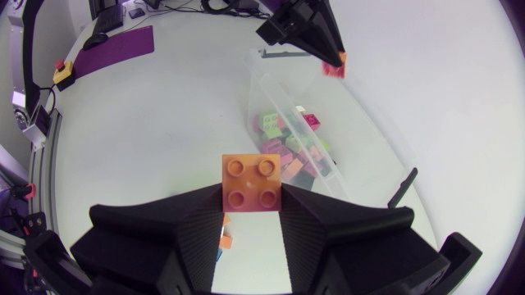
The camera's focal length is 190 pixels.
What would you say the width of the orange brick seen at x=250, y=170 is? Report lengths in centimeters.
I'd estimate 2.9 cm.
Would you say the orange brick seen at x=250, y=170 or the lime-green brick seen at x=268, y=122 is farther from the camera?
The lime-green brick is more distant.
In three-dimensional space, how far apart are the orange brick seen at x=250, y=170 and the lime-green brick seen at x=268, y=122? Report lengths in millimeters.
My estimate is 192 mm.
